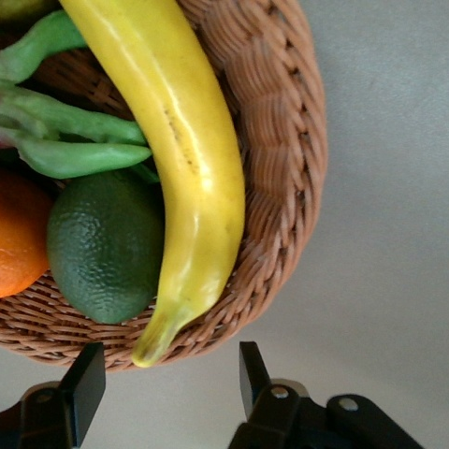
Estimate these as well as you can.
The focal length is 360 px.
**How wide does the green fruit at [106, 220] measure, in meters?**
0.056 m

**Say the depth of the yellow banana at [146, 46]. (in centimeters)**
14.2 cm

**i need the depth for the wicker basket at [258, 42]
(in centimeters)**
13.7 cm

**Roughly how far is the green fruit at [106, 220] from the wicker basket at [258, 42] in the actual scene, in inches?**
3.8 in

